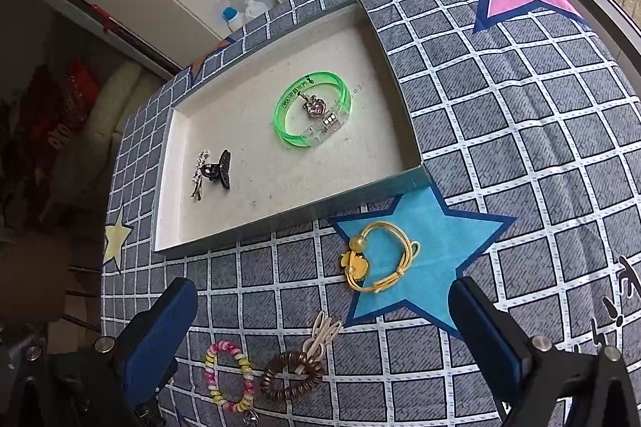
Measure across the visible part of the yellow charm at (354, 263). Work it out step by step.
Physical size ≈ 2.2 cm
Endpoints: (344, 253), (365, 274)
Size in the image = √((365 − 344)² + (274 − 253)²) = 30 px
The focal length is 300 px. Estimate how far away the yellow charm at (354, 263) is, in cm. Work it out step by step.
Distance = focal length × physical size / size in the image = 300 × 2.2 / 30 = 22.0 cm
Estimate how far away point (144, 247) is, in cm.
36.5
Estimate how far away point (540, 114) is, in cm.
17.6
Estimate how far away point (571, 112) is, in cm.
16.3
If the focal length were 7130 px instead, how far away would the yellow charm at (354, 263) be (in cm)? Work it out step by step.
Distance = focal length × physical size / size in the image = 7130 × 2.2 / 30 = 522.9 cm
